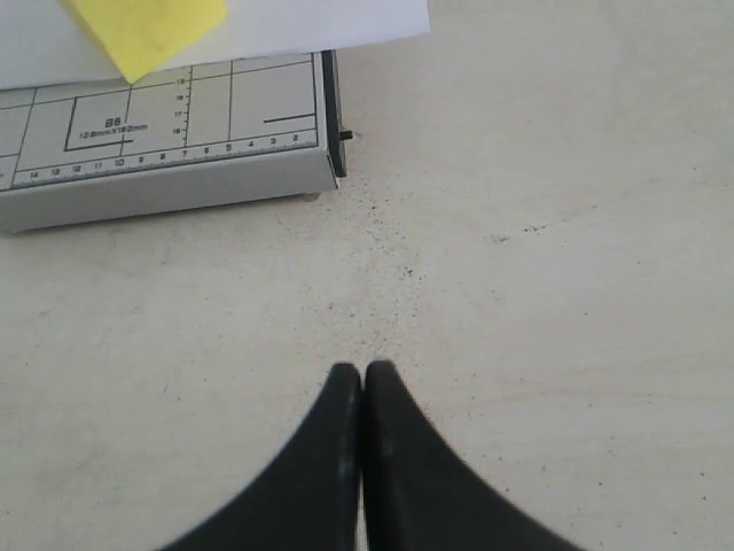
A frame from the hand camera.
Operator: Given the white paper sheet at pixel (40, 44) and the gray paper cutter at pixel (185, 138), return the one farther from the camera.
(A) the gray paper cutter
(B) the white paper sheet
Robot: B
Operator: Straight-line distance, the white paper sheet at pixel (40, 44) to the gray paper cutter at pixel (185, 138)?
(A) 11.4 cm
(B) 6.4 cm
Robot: A
